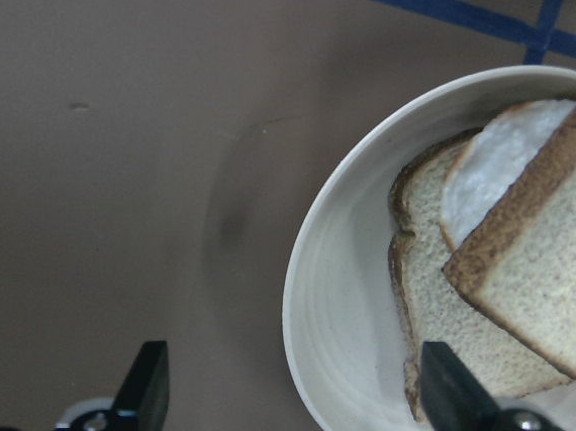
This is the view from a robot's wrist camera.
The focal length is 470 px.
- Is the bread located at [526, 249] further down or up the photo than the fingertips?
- The bread located at [526, 249] is further up in the photo.
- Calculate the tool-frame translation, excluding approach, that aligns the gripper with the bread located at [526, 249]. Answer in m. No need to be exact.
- The gripper should go 0.09 m right and 0.03 m up.
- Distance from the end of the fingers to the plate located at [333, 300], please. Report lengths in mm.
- Looks like 61 mm.
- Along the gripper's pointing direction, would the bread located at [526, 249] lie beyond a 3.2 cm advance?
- No
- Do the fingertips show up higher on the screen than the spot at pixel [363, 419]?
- Yes.
